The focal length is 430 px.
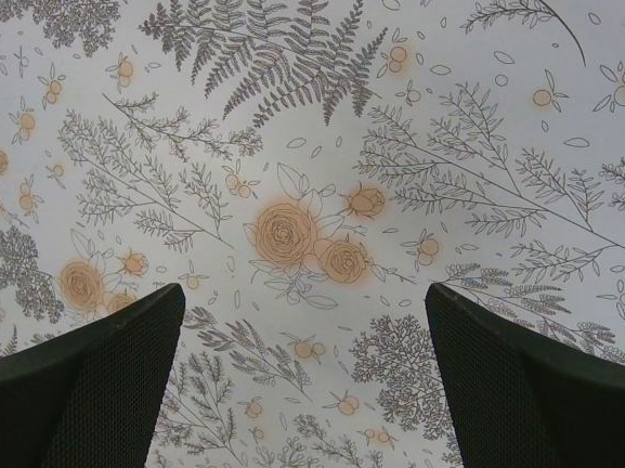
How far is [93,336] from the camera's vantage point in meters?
0.094

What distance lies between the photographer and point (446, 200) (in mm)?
242

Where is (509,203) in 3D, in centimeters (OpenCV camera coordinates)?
(10.8, -1.7, 23.3)

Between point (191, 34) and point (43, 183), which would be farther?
point (43, 183)

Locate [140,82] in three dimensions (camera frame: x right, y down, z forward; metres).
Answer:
(-0.114, -0.100, 0.279)

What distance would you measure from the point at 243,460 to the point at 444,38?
309 mm

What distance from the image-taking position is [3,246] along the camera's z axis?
1.101 feet

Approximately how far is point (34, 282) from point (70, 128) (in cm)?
12.9

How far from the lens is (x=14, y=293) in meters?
0.341

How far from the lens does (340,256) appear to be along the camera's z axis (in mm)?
263

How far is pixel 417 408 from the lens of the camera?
267 mm

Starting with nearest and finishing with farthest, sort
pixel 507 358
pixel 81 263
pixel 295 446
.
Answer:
pixel 507 358 < pixel 295 446 < pixel 81 263

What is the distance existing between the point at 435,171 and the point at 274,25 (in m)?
0.127

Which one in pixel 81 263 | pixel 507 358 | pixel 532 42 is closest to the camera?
pixel 507 358

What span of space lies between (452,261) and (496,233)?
0.094 ft

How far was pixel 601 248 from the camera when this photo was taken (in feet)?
0.737

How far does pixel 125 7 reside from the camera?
0.897 ft

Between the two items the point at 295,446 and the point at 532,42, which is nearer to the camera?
the point at 532,42

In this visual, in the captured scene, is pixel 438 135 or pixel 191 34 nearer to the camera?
pixel 438 135

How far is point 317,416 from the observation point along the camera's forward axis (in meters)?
0.287

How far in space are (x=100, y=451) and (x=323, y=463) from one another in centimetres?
23.7

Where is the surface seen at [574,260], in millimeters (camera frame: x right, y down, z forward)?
(142, 14, 229)

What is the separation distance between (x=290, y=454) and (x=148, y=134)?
9.52 inches
